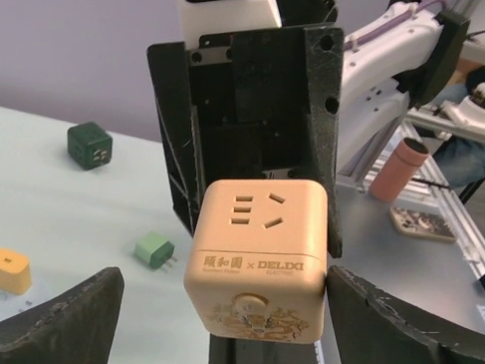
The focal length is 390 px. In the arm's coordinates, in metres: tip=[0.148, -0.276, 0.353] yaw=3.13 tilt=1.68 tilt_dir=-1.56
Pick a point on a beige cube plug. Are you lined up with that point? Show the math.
Beige cube plug: at (260, 262)
Going straight down, the gripper lands at: (218, 273)
Offset right in the picture ≈ 0.014 m
Offset up in the picture ≈ 0.001 m
Picture right, in the arm's axes = (cos(yaw), sin(yaw)) = (cos(3.13), sin(3.13)) = (-1.000, 0.012)
Picture up, in the arm's axes = (-sin(yaw), cos(yaw)) = (-0.012, -1.000)
Move = offset right · picture right + offset up · picture up = 0.014 · (-1.000, 0.012) + 0.001 · (-0.012, -1.000) = (-0.014, -0.001) m
Target = tip + move = (0.148, -0.276) + (-0.014, -0.001) = (0.134, -0.277) m
Length of the move = √((-0.014)² + (-0.001)²) = 0.014 m
Lined up (within 0.02 m)? 0.014 < 0.02, so yes
